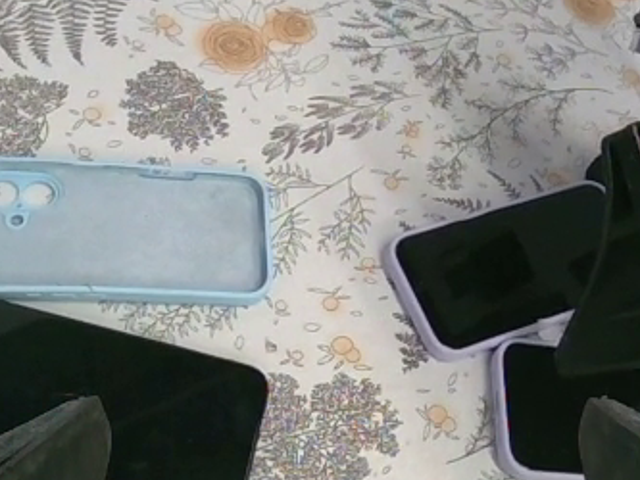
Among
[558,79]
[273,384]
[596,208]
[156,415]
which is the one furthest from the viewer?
[558,79]

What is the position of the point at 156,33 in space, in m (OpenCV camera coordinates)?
(-0.096, -0.120, 0.501)

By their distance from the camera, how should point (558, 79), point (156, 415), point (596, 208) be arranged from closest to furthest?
point (156, 415) < point (596, 208) < point (558, 79)

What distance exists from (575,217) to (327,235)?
0.485 ft

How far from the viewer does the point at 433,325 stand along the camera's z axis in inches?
16.81

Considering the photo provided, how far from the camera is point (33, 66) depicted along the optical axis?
0.472m

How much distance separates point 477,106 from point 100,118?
0.228m

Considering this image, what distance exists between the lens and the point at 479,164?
50.1 centimetres

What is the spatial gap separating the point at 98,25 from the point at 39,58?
0.042 m

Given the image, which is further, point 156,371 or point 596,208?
point 596,208

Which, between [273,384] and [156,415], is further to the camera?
[273,384]

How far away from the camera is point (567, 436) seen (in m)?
0.410

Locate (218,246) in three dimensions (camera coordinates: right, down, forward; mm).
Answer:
(-52, 4, 433)

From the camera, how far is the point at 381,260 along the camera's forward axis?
45.3 centimetres

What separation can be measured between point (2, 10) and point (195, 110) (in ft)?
0.407

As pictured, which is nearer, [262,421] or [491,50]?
[262,421]

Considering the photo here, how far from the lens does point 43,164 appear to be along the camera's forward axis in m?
0.434

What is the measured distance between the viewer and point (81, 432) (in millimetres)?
138

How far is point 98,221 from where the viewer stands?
1.402 feet

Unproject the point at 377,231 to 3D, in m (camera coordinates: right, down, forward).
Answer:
(0.032, -0.004, 0.462)

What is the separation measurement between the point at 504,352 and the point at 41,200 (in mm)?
251

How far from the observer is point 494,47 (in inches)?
21.80

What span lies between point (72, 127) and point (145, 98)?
4.5cm
